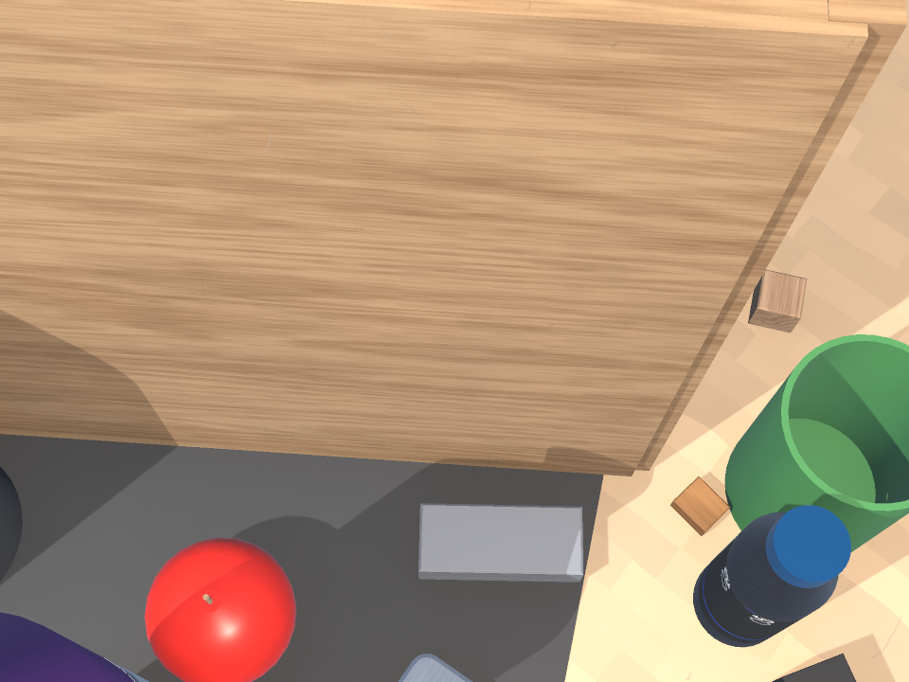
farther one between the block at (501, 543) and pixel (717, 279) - the block at (501, 543)
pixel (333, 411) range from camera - 22.8 inches
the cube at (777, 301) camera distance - 25.9 inches
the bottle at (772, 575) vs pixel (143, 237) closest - pixel (143, 237)
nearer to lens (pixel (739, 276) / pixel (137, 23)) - pixel (137, 23)
